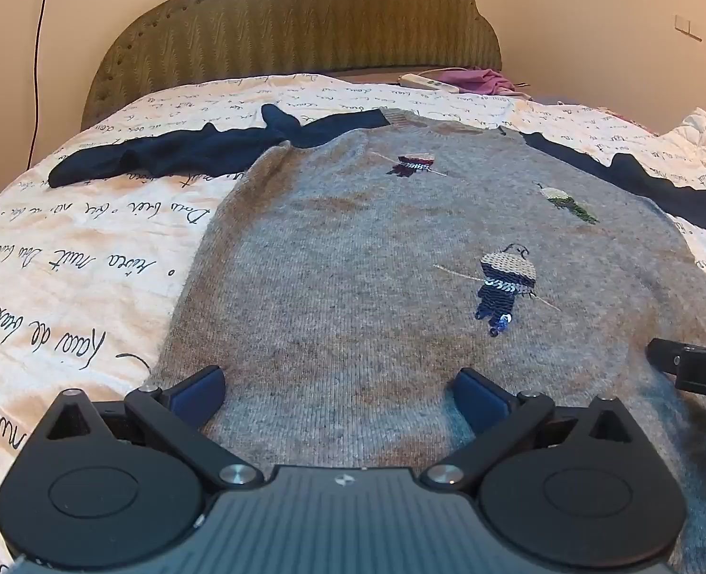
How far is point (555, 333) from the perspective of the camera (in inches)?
6.20

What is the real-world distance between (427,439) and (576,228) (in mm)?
218

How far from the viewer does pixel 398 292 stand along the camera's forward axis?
0.580ft

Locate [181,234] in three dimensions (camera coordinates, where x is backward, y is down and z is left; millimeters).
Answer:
(-218, -36, 115)

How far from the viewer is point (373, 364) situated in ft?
0.467

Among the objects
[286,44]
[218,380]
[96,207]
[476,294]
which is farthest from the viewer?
[286,44]

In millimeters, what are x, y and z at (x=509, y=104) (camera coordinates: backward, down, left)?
(-568, -350, -303)

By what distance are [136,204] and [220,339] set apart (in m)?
0.183

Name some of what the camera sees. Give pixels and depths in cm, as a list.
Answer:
- padded olive headboard (299,22): 88.7 cm
- sweater (347,265): 19.1 cm
- crumpled pink cloth (487,80): 84.7 cm

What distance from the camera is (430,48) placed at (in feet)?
4.304

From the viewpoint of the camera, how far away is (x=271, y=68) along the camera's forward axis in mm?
929

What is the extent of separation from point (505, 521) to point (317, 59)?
50.01 inches

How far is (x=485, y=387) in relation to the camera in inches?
4.52

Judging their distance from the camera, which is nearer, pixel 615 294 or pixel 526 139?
pixel 615 294

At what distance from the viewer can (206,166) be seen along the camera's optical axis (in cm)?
29.3

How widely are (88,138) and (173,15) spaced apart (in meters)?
0.532

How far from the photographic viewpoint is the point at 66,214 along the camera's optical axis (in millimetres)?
240

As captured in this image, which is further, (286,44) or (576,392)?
(286,44)
